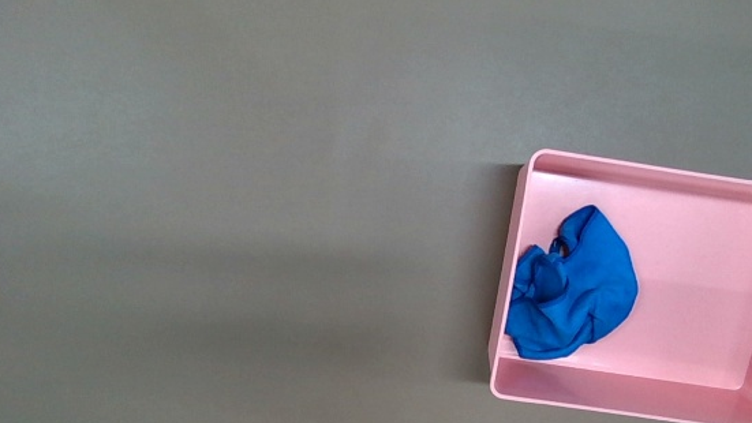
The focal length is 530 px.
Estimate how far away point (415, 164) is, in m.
0.582
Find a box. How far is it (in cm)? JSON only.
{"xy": [728, 339], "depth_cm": 60.6}
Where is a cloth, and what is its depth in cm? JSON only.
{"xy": [573, 295], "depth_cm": 56.9}
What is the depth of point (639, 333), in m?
0.609
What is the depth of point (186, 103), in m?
0.577
